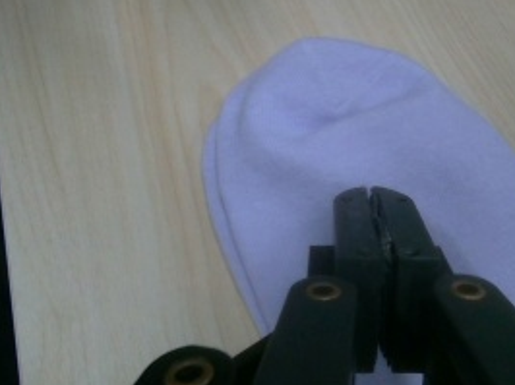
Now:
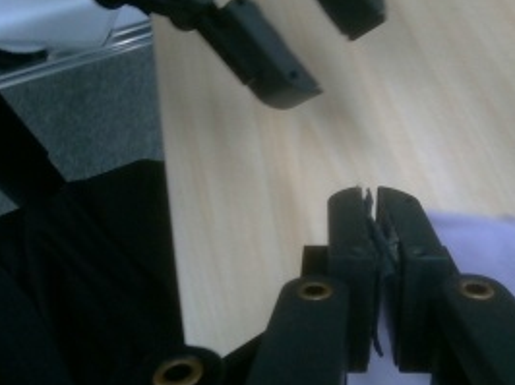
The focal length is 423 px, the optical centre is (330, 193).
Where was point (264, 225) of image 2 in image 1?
[116, 100]
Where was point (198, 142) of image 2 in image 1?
[29, 8]
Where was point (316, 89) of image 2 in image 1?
moved
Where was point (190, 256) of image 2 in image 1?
[14, 142]
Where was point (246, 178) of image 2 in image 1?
[94, 47]
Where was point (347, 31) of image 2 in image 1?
moved
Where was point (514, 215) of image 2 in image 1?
[426, 71]
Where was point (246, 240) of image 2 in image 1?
[92, 119]
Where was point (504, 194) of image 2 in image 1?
[415, 49]
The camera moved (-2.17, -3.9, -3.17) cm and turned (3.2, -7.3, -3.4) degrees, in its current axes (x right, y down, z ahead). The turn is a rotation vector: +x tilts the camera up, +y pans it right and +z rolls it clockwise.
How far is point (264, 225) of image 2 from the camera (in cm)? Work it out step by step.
In image 1: (116, 100)
Lens distortion: small
Corrected for the turn = (116, 100) rotated by (-3.2, 7.3, 3.4) degrees = (187, 119)
Disparity in y = 119 - 225 = -106 px
Pixels from centre = 119 - 193 = -74 px
Depth = (focal length * move down - pixels from centre * move ahead) / disparity = (423 * (-3.9) - (-74) * (-3.17)) / (-106) = (-1649.7 - 234.58) / (-106) = -1884.28 / (-106) = 17.8 cm
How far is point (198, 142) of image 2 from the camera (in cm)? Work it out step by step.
In image 1: (29, 8)
Lens distortion: small
Corrected for the turn = (29, 8) rotated by (-3.2, 7.3, 3.4) degrees = (119, 34)
Disparity in y = 34 - 142 = -108 px
Pixels from centre = 34 - 193 = -159 px
Depth = (focal length * move down - pixels from centre * move ahead) / disparity = (423 * (-3.9) - (-159) * (-3.17)) / (-108) = (-1649.7 - 504.03) / (-108) = -2153.73 / (-108) = 19.9 cm
